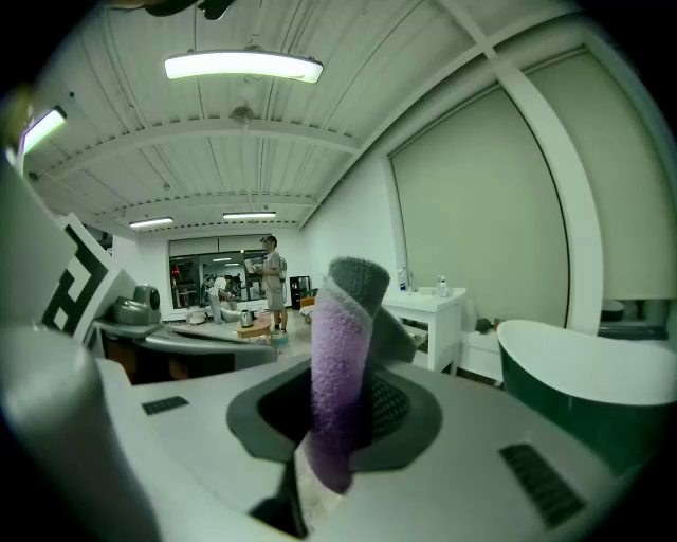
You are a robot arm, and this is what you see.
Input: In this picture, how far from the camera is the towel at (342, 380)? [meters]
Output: 0.07 m
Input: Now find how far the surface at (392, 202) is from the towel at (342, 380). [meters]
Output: 2.09 m
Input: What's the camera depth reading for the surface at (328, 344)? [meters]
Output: 0.07 m
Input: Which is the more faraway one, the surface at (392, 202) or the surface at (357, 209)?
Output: the surface at (357, 209)
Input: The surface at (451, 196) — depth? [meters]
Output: 1.26 m
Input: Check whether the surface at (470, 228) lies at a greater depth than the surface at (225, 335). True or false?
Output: false
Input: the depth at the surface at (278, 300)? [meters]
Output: 2.60 m
